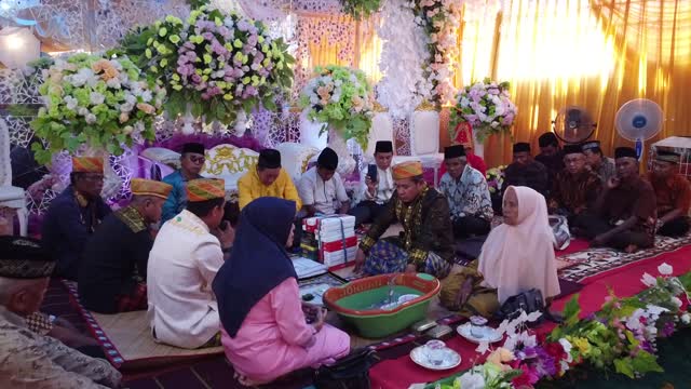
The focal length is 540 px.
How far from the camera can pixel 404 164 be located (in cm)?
376

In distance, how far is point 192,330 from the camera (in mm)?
2846

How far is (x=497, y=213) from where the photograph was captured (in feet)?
20.7

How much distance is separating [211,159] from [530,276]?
3.44 meters

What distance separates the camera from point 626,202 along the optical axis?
16.2 ft

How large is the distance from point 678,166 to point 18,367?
6328mm

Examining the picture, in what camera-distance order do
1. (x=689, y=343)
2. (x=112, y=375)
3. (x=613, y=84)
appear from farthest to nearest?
(x=613, y=84)
(x=689, y=343)
(x=112, y=375)

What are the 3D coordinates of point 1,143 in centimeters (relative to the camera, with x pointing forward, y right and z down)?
(457, -291, -43)

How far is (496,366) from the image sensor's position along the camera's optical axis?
7.10 ft

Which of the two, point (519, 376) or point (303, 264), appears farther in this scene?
point (303, 264)

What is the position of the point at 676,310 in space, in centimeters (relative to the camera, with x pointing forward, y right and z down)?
(302, 185, 65)

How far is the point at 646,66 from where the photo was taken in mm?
6715

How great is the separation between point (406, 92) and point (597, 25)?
2.66 meters

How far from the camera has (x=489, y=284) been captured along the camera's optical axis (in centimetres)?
333

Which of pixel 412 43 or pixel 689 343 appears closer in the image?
pixel 689 343

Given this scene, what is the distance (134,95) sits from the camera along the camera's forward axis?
406cm

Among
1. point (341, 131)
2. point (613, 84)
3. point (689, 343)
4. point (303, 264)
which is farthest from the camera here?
point (613, 84)

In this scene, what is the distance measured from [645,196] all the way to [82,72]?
467cm

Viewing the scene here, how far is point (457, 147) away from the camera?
514 centimetres

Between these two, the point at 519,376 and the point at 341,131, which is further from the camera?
the point at 341,131

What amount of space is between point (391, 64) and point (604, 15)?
9.36 feet

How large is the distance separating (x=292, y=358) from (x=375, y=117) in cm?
485

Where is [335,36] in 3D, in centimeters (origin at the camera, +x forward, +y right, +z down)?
(663, -13, -194)
